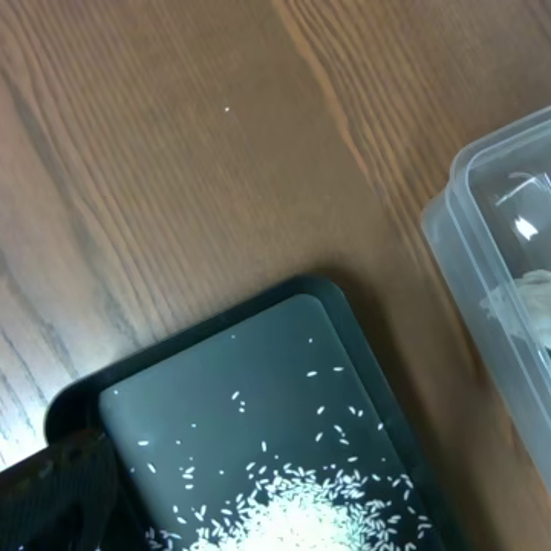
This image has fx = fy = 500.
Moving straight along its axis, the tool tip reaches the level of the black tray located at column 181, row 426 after 17.5 cm.
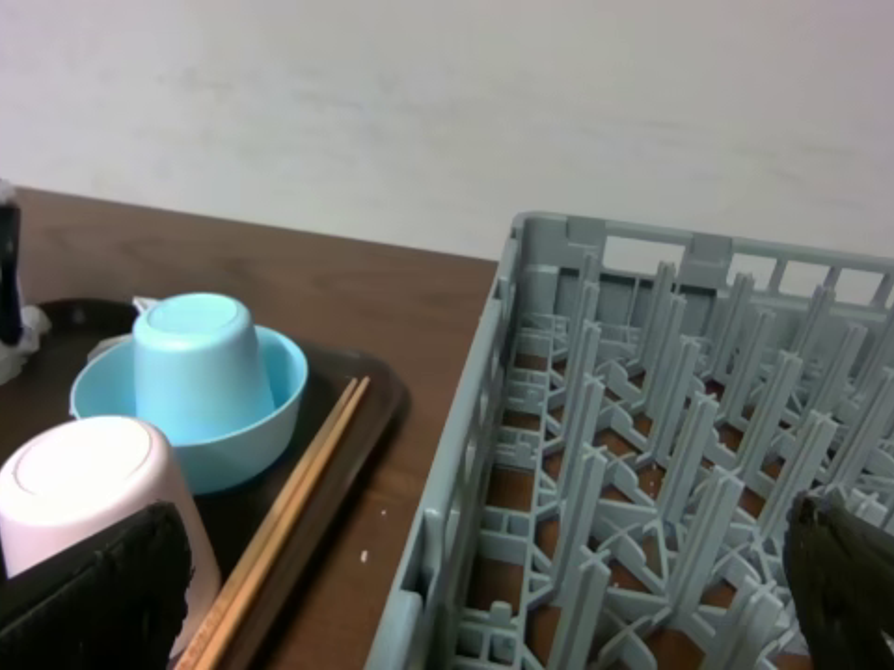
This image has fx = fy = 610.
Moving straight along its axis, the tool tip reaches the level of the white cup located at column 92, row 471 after 10.2 cm.
